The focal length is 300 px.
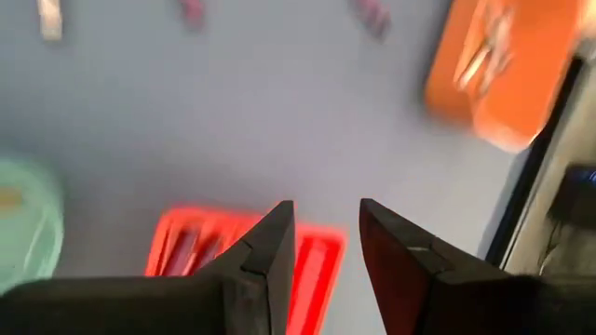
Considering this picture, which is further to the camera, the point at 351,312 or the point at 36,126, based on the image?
the point at 351,312

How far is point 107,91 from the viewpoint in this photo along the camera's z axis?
6.53 inches

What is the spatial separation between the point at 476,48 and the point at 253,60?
0.734 ft

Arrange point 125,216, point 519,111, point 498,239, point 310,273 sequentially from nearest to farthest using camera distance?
point 125,216 < point 310,273 < point 519,111 < point 498,239

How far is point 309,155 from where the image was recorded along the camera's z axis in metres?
0.23

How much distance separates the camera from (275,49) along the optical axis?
0.20 meters

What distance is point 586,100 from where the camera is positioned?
1.379 ft

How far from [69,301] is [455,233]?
1.234ft

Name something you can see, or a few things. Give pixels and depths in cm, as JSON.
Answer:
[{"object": "red tray", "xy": [215, 227], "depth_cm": 20.8}]

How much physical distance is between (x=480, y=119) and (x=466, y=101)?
0.070ft

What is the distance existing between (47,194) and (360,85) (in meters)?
0.22

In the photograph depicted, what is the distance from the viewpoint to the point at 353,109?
9.57 inches

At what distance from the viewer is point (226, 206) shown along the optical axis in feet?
0.69

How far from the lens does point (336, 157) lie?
0.804 ft

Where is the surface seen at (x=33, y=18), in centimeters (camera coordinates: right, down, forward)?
(-12.7, -7.3, 14.6)

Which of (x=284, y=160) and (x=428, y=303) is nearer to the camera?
(x=428, y=303)

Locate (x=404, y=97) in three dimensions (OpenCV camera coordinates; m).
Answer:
(0.095, -0.062, 0.265)

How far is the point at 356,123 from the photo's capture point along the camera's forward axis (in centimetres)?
24.7
